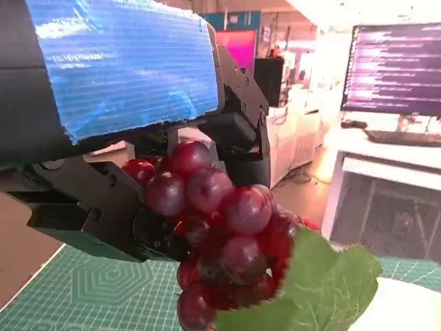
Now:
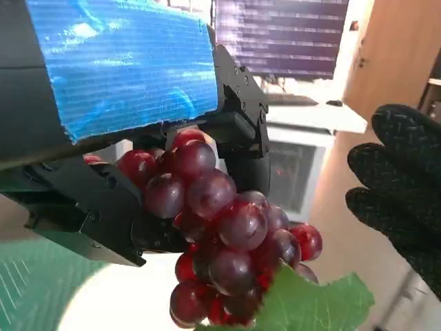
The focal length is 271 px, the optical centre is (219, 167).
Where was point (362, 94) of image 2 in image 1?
out of view
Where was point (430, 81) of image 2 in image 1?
out of view
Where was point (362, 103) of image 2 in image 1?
out of view
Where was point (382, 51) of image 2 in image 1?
out of view
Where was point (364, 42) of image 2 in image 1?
out of view
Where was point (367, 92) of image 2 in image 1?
out of view
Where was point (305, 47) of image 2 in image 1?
out of view
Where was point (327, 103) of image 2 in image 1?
out of view
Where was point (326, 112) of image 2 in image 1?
out of view
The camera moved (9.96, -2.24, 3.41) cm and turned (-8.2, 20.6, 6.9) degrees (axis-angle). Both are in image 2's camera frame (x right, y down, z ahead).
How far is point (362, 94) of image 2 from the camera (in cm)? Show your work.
Same point in image 1: out of view, so can't triangulate
Estimated depth ≈ 317.1 cm
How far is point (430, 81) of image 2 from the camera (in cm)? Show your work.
Same point in image 1: out of view, so can't triangulate
Estimated depth ≈ 251.0 cm
